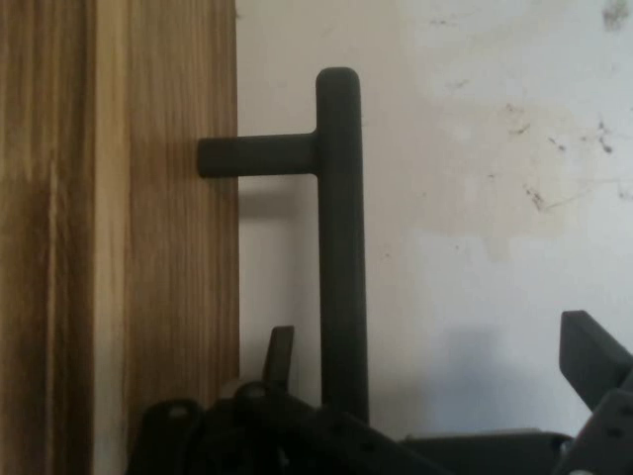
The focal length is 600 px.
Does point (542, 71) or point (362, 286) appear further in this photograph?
point (542, 71)

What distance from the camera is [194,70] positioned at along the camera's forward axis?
0.20 m

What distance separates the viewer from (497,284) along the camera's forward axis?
251 mm

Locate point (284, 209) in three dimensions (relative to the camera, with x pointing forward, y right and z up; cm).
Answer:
(26.6, -1.5, 1.2)

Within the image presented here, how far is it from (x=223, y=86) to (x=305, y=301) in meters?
0.10

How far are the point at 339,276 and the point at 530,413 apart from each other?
0.369 ft

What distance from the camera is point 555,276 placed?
24.8 centimetres

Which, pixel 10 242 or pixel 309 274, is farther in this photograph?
pixel 309 274

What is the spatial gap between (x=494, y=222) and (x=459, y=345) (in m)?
0.05

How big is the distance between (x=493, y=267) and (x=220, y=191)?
0.12 metres

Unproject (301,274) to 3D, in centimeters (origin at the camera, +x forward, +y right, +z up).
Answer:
(26.2, -0.7, -1.7)

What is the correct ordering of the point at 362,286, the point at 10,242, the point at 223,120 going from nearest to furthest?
the point at 10,242 → the point at 362,286 → the point at 223,120

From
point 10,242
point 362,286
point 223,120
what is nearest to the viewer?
point 10,242

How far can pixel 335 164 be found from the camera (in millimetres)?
195

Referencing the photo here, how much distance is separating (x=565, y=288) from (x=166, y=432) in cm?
18.8

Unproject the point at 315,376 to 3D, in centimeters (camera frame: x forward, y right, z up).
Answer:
(25.7, -0.1, -6.0)

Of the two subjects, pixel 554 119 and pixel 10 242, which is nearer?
pixel 10 242

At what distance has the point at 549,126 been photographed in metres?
0.25

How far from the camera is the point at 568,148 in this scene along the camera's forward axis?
25.2 cm

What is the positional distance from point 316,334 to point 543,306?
0.10 meters

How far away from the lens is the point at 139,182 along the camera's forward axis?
158mm

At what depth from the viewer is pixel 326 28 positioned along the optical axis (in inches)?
10.59

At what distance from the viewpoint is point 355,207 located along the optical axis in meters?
0.20
